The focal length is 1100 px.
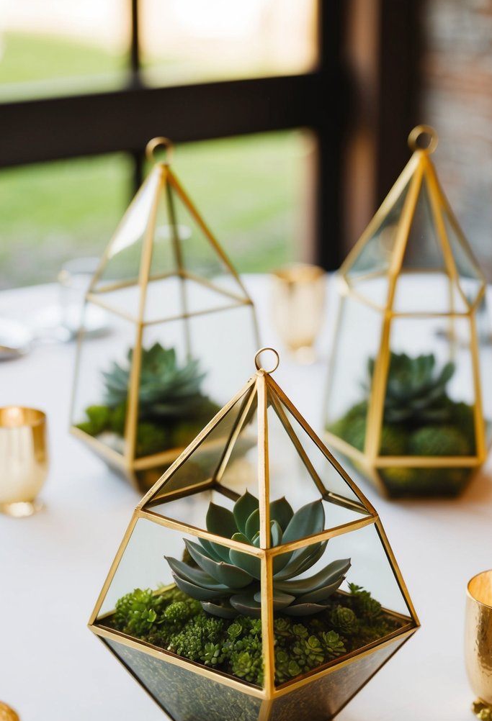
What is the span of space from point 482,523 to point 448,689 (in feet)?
1.03

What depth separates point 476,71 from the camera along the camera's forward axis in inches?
140

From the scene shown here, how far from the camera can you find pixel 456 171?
12.2 feet

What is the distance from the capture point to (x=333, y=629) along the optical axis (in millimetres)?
822

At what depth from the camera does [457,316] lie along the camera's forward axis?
126 centimetres

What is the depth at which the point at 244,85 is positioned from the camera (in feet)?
11.8

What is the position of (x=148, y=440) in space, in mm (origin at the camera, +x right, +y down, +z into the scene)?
(-112, 92, 1274)

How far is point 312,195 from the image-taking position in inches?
156

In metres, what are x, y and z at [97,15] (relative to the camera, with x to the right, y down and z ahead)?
(-0.45, -1.05, 3.34)

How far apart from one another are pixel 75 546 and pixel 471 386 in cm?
49

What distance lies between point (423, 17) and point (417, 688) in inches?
123

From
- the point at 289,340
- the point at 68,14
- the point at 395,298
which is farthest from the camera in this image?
the point at 68,14

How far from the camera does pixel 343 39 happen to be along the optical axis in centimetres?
378

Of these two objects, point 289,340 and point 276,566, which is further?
point 289,340

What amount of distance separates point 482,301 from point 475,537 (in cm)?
28

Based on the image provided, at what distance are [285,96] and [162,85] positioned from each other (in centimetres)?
47

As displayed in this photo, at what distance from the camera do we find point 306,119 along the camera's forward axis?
149 inches

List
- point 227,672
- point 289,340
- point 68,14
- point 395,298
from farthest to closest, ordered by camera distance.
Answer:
point 68,14
point 289,340
point 395,298
point 227,672

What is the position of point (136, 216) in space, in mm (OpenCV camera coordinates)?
(-132, -173, 1330)

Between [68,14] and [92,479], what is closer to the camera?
[92,479]

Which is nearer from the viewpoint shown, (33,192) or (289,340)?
(289,340)

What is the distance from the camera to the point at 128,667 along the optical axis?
34.0 inches

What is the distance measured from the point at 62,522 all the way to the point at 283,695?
1.70ft
